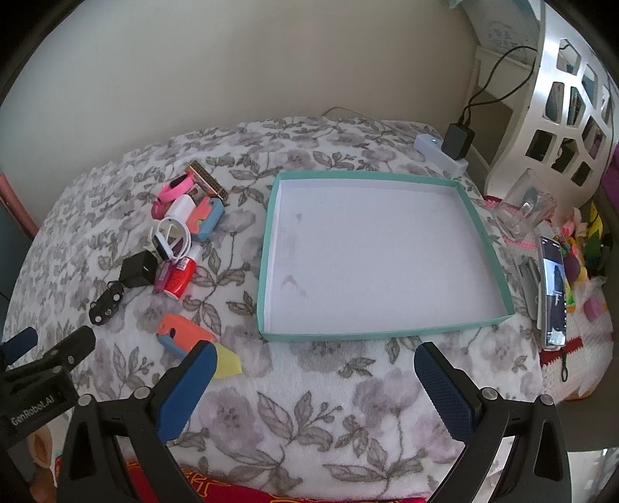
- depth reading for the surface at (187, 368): 3.0 inches
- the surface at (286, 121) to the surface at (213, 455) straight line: 24.2 inches
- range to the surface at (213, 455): 6.7 inches
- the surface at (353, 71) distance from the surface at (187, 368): 24.7 inches
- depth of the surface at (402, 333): 8.6 inches
